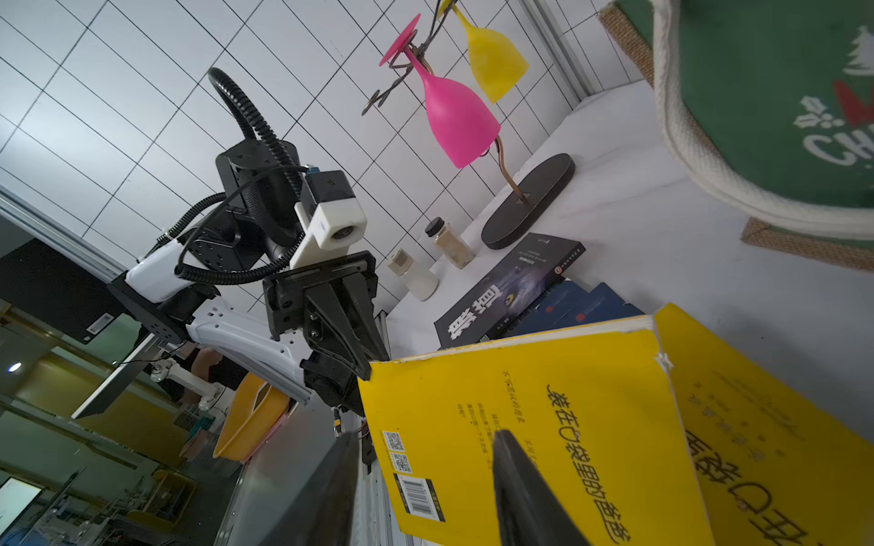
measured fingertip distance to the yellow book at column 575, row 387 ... 8.8 cm
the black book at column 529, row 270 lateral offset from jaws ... Right 13.3 cm
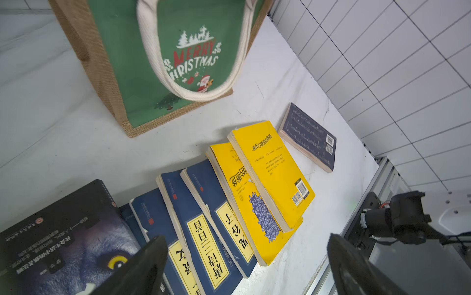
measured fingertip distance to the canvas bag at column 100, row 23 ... 19.3 cm
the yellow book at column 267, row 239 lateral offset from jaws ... Right 4.1 cm
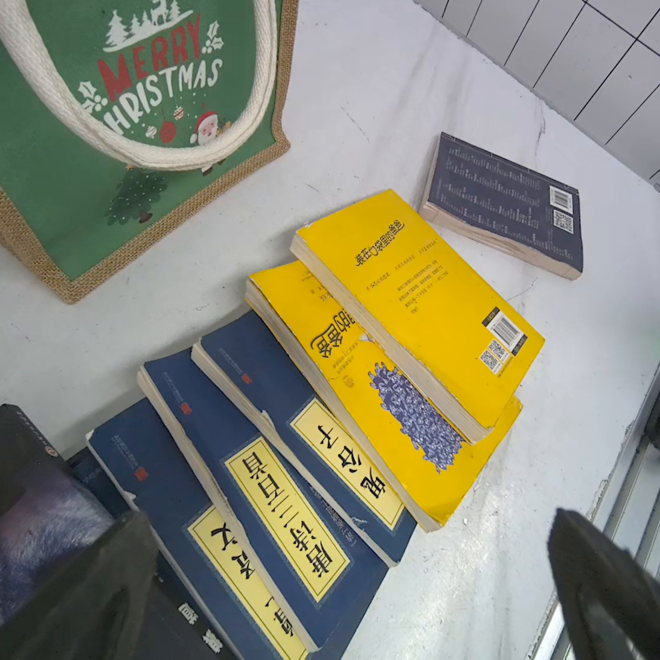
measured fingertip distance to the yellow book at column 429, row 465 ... 20.2 cm
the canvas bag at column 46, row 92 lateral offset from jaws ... Left 12.6 cm
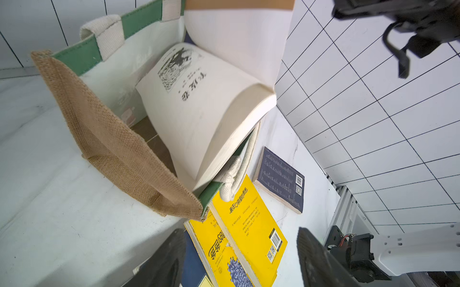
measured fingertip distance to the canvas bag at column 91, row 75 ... 21.8 cm
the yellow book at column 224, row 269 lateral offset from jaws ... Left 2.6 cm
